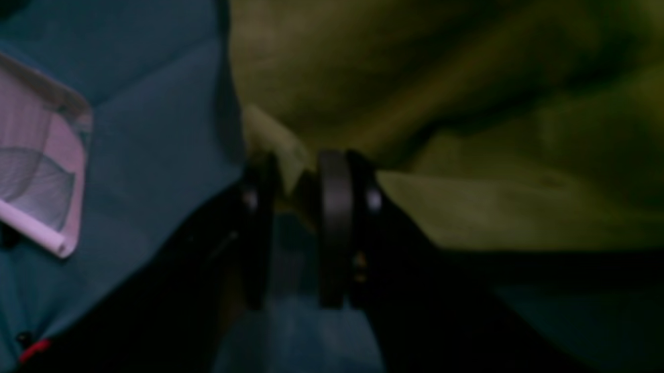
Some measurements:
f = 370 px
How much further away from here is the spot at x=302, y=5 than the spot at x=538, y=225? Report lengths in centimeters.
2.1 cm.
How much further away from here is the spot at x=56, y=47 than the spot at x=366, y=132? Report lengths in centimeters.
6.4 cm.
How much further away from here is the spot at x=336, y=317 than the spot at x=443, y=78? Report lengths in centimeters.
2.3 cm.
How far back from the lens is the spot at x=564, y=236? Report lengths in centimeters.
About 12.8 cm.
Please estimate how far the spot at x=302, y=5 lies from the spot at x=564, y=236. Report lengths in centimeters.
Just about 12.9 cm.
